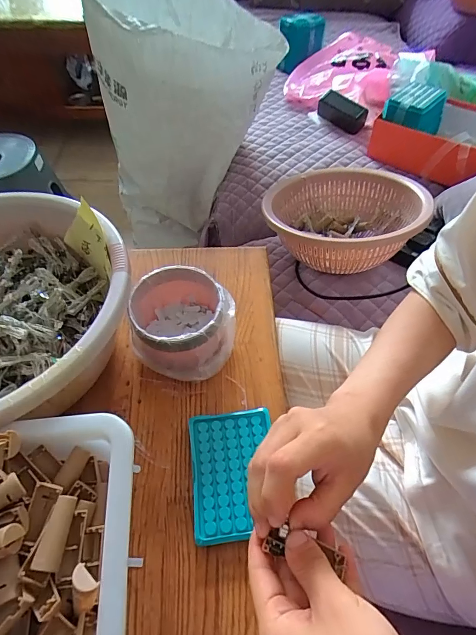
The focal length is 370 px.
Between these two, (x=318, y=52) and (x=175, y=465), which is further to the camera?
(x=318, y=52)

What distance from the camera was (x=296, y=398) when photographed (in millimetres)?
510

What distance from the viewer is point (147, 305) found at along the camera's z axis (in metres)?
0.511

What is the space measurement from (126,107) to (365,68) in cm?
65.2

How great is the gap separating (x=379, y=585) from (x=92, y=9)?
3.353 ft

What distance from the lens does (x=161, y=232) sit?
1121 millimetres

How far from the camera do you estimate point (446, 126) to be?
2.832ft

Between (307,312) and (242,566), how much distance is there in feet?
1.297

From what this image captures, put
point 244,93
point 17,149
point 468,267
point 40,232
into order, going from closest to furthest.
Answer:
point 468,267 → point 40,232 → point 244,93 → point 17,149

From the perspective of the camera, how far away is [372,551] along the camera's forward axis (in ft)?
1.254

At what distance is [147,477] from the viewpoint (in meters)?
0.412

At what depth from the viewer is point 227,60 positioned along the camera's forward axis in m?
0.709

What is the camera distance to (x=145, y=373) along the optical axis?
480 mm

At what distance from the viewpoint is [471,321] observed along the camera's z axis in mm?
348

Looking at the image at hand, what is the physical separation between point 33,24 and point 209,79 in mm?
975

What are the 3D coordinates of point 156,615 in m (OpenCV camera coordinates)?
(-0.076, 0.277, 0.344)

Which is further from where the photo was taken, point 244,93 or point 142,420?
point 244,93

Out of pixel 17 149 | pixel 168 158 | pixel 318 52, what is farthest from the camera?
pixel 17 149

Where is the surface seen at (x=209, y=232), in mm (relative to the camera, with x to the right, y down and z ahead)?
(-65, -194, 840)

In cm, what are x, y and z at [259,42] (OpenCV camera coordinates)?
(4.4, -57.7, 77.5)

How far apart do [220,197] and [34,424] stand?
672 mm

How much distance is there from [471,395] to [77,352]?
34.8 cm

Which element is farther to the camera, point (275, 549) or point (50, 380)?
point (50, 380)
